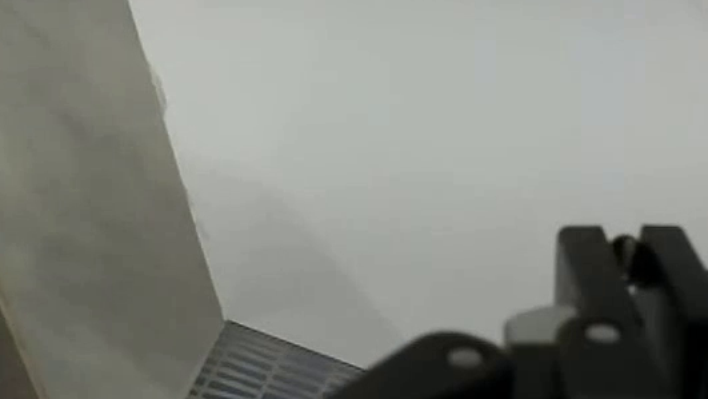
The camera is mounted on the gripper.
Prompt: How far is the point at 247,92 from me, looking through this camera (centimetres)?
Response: 34.2cm.

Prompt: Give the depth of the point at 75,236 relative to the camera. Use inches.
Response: 18.0in.

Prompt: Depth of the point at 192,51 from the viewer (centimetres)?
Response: 34.1cm.

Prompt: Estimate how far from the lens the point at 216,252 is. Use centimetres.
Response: 41.4cm.

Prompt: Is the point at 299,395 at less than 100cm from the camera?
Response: Yes.

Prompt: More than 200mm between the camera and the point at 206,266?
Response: Yes.

